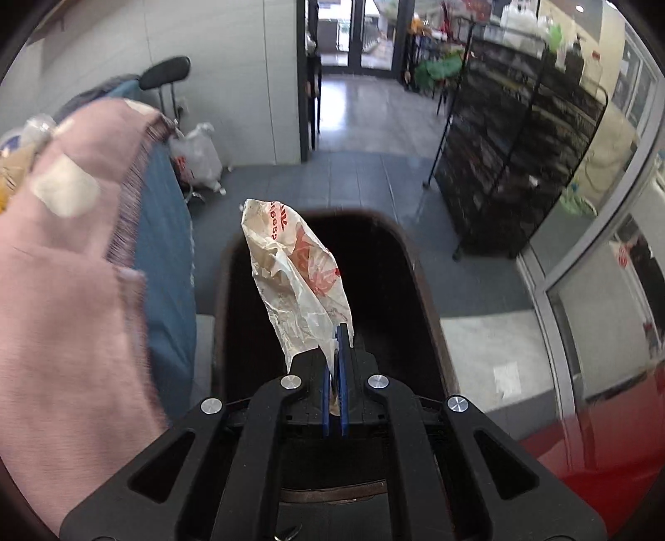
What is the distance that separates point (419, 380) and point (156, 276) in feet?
0.98

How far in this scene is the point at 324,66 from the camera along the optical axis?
122.80 inches

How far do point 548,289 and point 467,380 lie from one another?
1.692 feet

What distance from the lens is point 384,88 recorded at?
9.398 feet

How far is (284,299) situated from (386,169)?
134.5 centimetres

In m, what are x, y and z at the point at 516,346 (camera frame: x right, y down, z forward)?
(0.670, 0.279, 0.734)

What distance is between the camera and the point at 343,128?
1856 mm

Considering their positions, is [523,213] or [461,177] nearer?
[523,213]

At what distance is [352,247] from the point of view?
0.34 meters

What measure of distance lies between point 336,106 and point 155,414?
2737mm

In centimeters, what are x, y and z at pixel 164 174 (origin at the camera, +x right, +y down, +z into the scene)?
(-29.5, -16.6, 35.4)

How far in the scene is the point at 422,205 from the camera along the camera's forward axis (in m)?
1.13

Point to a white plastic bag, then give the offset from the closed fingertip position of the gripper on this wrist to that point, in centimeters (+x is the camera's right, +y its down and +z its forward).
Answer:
(200, 154), offset (-63.8, -58.5, 88.2)

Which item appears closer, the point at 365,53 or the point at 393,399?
the point at 393,399

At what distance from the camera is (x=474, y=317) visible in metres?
0.80

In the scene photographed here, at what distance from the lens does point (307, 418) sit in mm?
67

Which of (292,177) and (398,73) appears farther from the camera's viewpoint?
(398,73)

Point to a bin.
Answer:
(382, 291)

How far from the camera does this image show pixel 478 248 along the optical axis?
93.1 centimetres
